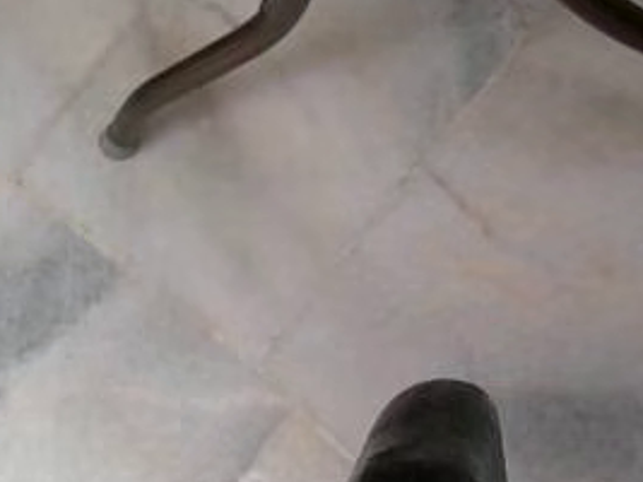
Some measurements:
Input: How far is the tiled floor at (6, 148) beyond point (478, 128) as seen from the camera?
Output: Approximately 6.1 inches
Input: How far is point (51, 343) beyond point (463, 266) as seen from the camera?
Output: Approximately 4.2 inches
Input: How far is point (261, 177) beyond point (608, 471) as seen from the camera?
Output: Approximately 6.0 inches
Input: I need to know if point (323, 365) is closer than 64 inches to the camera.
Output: Yes
